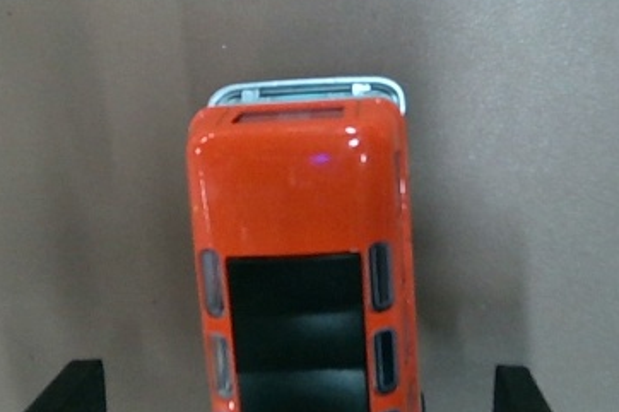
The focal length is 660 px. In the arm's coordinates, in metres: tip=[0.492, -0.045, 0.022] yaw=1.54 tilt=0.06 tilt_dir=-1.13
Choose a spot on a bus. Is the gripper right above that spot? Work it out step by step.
Bus: pixel (301, 311)
Spot straight below the gripper: (306, 381)
Offset right in the image ≈ 0.003 m
Offset up in the image ≈ 0.033 m
Image right, in the arm's axes = (cos(yaw), sin(yaw)) = (cos(1.54), sin(1.54)) = (0.031, 1.000)
Image up, in the arm's axes = (-sin(yaw), cos(yaw)) = (-1.000, 0.031)
Move = offset right × image right + offset up × image up = 0.003 × (0.031, 1.000) + 0.033 × (-1.000, 0.031) = (-0.033, 0.004) m
Target = tip + move = (0.492, -0.045) + (-0.033, 0.004) = (0.459, -0.041) m
Distance to move = √((-0.033)² + 0.004²) = 0.033 m
Lined up (within 0.02 m)? 0.033 ≥ 0.02, so no
